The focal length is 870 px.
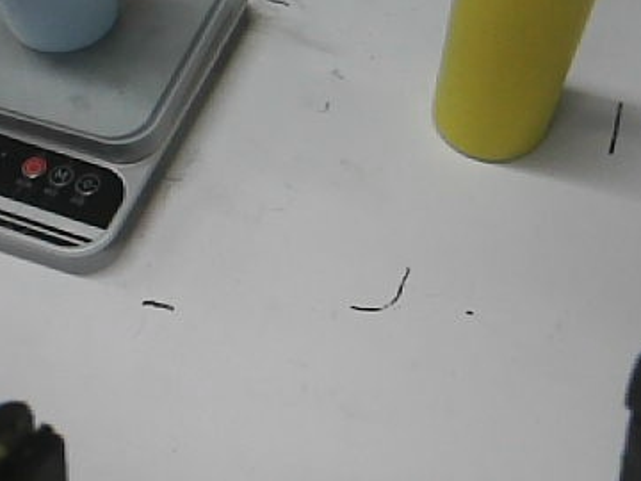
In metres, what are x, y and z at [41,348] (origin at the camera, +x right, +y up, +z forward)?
(-0.128, -0.049, 0.405)

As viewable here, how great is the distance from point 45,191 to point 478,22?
220 millimetres

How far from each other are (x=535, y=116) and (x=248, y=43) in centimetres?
17.2

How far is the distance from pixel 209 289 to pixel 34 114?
12.2cm

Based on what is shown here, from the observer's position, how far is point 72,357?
0.403m

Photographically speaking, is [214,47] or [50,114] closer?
[50,114]

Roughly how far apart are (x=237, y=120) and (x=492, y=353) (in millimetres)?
186

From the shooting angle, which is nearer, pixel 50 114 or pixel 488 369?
pixel 488 369

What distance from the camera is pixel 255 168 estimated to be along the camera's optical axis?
46.2 centimetres

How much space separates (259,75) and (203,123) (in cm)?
4.6

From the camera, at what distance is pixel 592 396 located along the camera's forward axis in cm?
39.8

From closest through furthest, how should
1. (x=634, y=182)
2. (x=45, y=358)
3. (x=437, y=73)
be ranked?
(x=45, y=358), (x=634, y=182), (x=437, y=73)

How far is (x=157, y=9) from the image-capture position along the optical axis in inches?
18.47

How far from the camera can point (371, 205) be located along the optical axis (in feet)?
1.482

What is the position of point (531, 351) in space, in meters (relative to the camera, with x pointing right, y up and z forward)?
(0.098, -0.052, 0.409)

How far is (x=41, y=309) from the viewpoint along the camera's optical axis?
41.6 cm

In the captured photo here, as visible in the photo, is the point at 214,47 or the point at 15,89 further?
the point at 214,47

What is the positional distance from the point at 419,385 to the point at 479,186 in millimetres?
118

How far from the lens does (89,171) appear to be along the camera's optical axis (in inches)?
16.98

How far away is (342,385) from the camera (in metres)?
0.398

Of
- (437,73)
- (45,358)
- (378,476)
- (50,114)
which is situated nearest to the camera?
(378,476)

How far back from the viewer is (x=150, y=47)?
0.455 meters

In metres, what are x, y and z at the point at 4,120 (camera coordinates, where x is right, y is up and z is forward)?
(-0.157, 0.060, 0.437)
